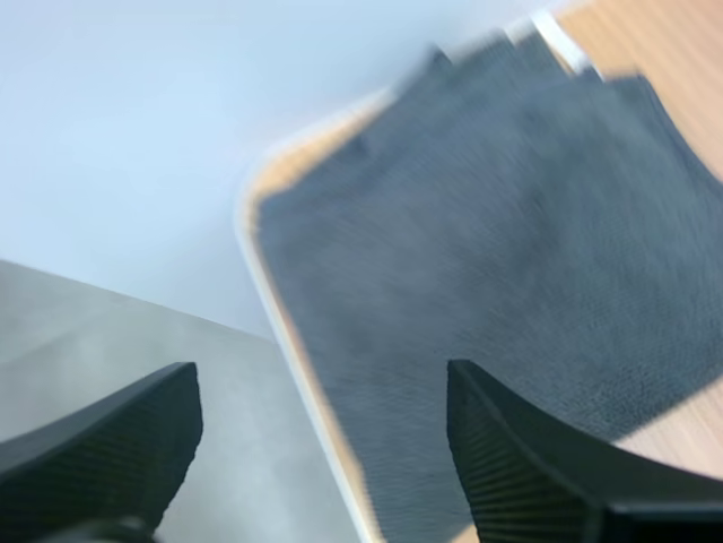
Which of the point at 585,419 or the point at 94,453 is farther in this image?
the point at 585,419

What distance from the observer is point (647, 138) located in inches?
9.12

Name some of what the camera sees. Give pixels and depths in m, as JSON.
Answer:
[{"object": "towel", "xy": [497, 260], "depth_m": 0.227}]

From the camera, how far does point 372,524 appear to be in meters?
0.202

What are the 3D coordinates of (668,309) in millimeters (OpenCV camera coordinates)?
(142, 19, 207)

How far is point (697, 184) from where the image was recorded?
0.724 feet

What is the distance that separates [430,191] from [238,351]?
678 millimetres

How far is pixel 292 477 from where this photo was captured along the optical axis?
75.2 cm

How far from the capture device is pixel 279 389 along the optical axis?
79.7cm

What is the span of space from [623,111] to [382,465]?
0.738 feet

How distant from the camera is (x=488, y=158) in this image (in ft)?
0.795

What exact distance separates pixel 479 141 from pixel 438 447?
0.535 ft

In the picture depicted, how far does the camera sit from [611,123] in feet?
0.777

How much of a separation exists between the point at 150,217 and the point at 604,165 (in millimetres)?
261

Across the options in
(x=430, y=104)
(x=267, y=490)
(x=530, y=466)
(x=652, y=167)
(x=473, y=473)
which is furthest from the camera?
(x=267, y=490)

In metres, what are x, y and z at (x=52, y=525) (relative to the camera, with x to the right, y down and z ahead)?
(-0.047, 0.038, 0.065)

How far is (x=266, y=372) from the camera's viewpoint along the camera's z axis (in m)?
0.808
